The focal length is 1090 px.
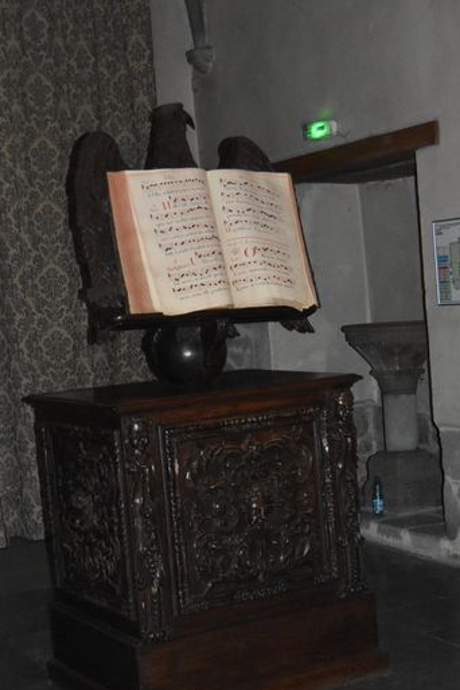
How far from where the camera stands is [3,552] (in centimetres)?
543

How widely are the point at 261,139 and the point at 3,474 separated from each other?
7.07 ft

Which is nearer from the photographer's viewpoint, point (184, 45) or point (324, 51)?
point (324, 51)

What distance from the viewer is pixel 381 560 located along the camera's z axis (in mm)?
4705

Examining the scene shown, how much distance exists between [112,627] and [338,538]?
707 millimetres

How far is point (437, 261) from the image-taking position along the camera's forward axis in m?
4.45

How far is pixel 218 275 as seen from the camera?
293cm

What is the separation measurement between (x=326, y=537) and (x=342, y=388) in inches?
17.5

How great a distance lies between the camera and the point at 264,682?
310 cm

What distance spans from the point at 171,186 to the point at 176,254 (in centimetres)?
19

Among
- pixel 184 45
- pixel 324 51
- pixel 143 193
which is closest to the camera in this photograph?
pixel 143 193

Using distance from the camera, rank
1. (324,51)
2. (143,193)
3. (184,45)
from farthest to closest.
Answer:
(184,45)
(324,51)
(143,193)

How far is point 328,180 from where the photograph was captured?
5.56 meters

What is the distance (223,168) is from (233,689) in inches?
57.8

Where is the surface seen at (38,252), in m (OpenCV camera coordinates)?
(-0.98, -0.48, 5.62)

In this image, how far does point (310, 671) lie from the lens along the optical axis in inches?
125

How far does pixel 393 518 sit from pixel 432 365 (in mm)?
899

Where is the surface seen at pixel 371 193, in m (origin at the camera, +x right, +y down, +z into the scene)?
(0.74, -0.79, 5.70)

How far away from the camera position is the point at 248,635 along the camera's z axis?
3074 mm

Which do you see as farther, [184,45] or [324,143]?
[184,45]

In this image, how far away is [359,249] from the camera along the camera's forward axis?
578 cm

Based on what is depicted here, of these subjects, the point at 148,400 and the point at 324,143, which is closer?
the point at 148,400

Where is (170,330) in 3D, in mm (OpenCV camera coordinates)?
(-173, -43, 3169)
